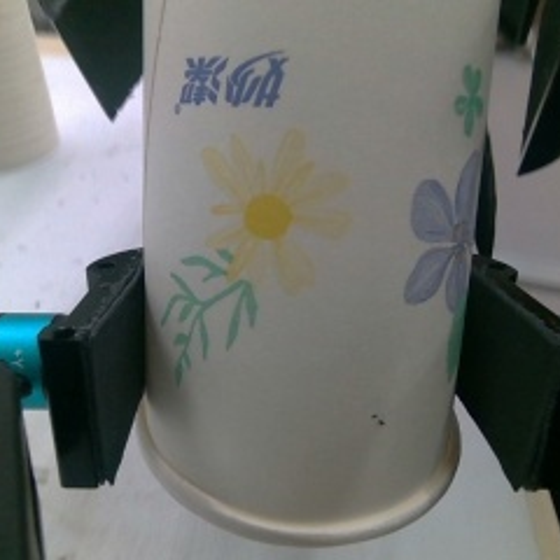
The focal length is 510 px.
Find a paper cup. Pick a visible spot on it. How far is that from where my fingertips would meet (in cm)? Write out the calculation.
Where the fingertips would meet: pixel (293, 313), depth ≈ 11.4 cm
Paper cup: pixel (316, 101), depth ≈ 6.7 cm
Forward = object depth - fingertip depth = 6.7 - 11.4 = -4.7 cm
Right of the fingertips ≈ -0.1 cm
Down from the fingertips ≈ -3.1 cm
Straight-line distance = √(forward² + right² + down²) = √((-4.7)² + (-0.1)² + (-3.1)²) = 5.6 cm
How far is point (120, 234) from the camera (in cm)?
26.9
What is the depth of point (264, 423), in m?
0.078
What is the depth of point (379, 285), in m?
0.073
